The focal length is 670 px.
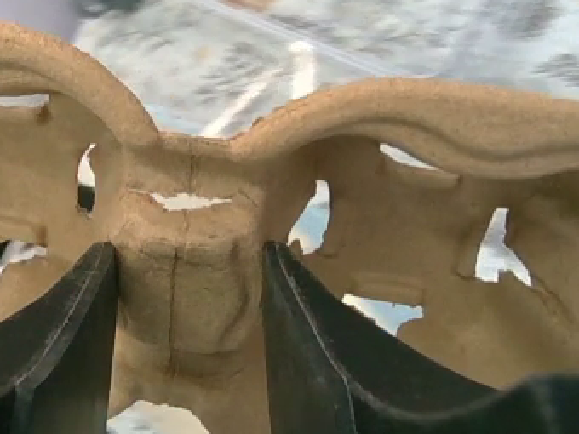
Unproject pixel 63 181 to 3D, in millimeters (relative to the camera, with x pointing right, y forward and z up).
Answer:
(-56, 160, 9)

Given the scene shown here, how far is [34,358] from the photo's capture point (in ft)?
0.265

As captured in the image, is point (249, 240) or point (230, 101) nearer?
point (249, 240)

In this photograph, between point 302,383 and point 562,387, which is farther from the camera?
point 302,383

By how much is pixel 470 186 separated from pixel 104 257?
8.7cm

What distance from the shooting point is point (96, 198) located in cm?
15.1

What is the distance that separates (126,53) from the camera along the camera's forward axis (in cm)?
78.9

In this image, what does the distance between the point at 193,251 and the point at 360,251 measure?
5.2cm

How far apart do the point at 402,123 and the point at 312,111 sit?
1.7 cm

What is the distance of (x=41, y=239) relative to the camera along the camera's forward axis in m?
0.167

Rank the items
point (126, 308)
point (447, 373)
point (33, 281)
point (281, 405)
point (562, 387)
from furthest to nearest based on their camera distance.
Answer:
point (33, 281) → point (126, 308) → point (281, 405) → point (447, 373) → point (562, 387)

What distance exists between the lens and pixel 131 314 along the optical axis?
0.472 feet

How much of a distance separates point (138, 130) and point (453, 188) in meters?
0.077

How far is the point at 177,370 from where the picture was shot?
155mm

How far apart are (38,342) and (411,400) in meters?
0.048

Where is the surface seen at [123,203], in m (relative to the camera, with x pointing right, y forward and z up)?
(-0.034, 0.135, 0.003)

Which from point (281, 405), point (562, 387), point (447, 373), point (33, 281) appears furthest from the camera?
point (33, 281)

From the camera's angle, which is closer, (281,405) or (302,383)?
(302,383)

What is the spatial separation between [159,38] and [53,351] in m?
0.730

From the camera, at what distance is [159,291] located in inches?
5.47

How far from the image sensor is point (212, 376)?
0.156 metres

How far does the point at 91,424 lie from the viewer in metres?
0.102

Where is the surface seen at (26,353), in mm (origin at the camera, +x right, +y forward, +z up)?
(-33, 82, -17)
